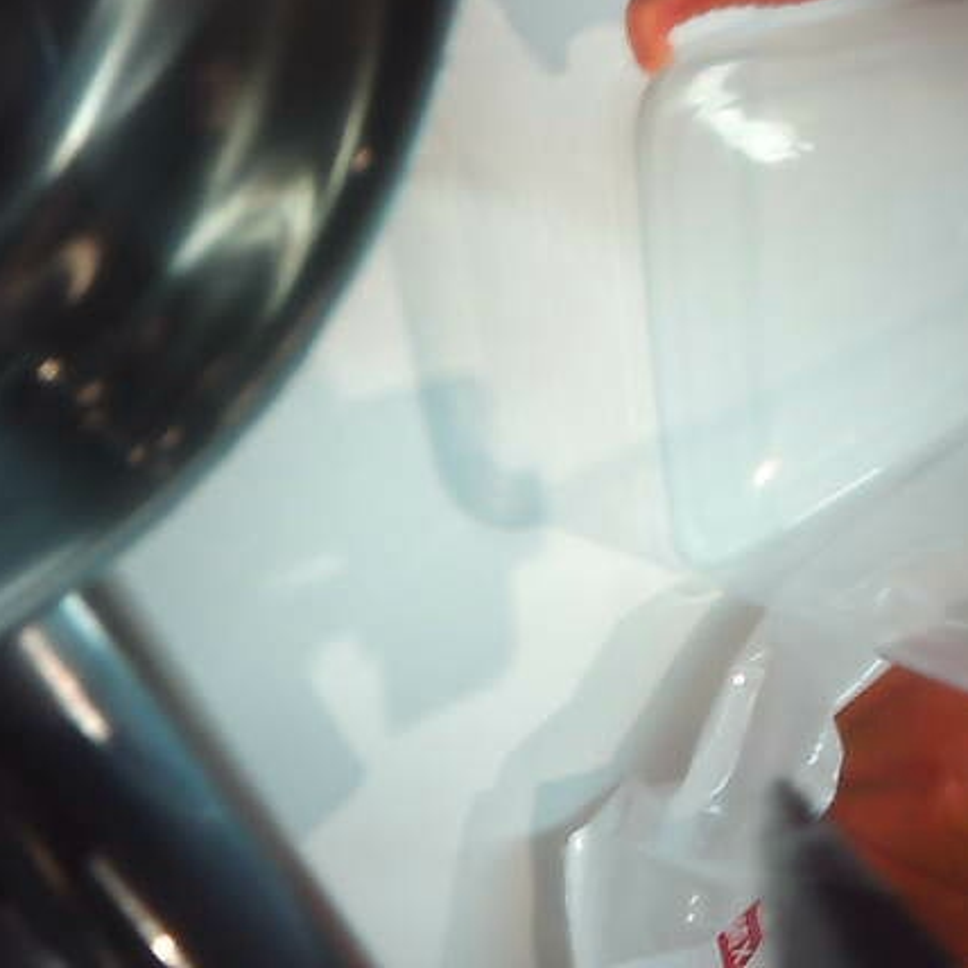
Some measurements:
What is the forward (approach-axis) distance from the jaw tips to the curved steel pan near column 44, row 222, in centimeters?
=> Roughly 7.1 cm
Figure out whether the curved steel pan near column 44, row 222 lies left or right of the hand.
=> Left
